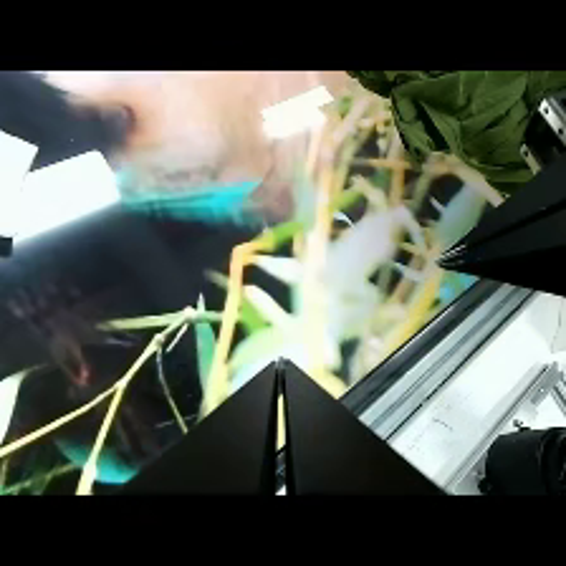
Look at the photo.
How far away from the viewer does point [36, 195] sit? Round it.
The camera is 52 centimetres from point [36, 195].
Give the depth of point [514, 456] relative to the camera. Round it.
Looks like 56 centimetres.
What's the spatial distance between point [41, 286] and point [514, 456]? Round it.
approx 45 centimetres
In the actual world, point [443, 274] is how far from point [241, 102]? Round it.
Straight line: 33 centimetres.
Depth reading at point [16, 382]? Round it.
Its depth is about 47 centimetres.
